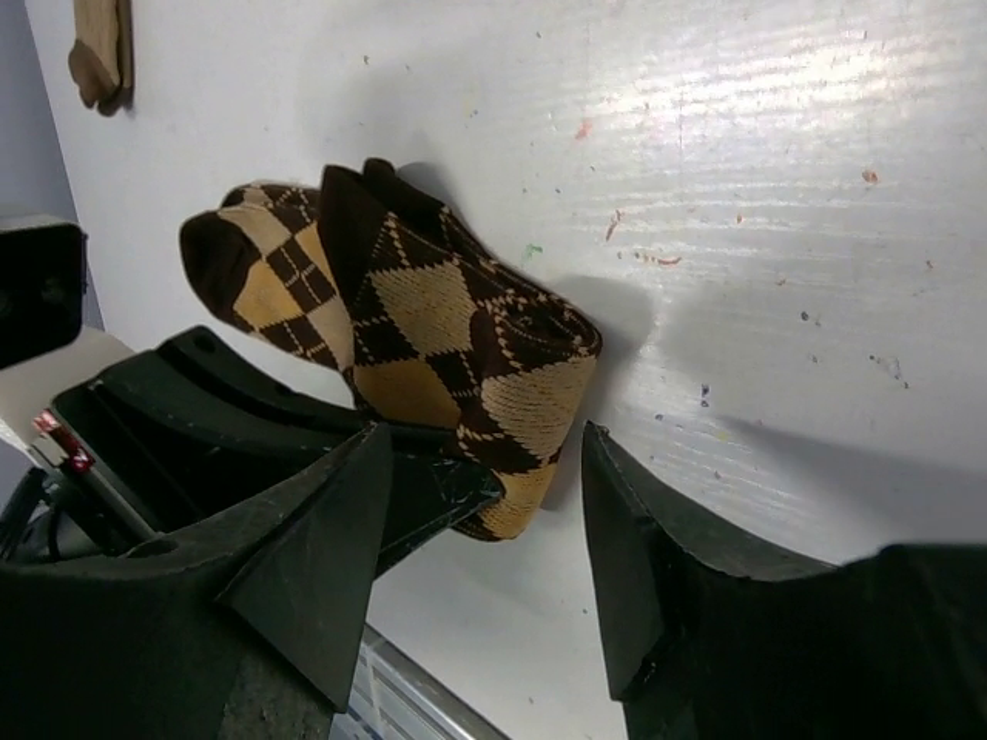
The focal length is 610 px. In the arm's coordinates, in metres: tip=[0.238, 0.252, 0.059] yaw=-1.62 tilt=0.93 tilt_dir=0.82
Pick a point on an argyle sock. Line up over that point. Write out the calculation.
Argyle sock: pixel (367, 284)
Spot straight below the gripper: (565, 408)
Error right in the image ≈ -0.085 m
Error up in the image ≈ 0.024 m
Image right, in the arm's axes = (cos(yaw), sin(yaw)) = (cos(-1.62), sin(-1.62)) = (-0.049, -0.999)
Image up, in the arm's axes = (-sin(yaw), cos(yaw)) = (0.999, -0.049)
Move = error right × image right + error up × image up = -0.085 × (-0.049, -0.999) + 0.024 × (0.999, -0.049) = (0.028, 0.084) m
New position = tip + move = (0.238, 0.252) + (0.028, 0.084) = (0.266, 0.336) m
Length of the move = √(0.028² + 0.084²) = 0.089 m
Already lined up (within 0.02 m)? 0.089 ≥ 0.02, so no
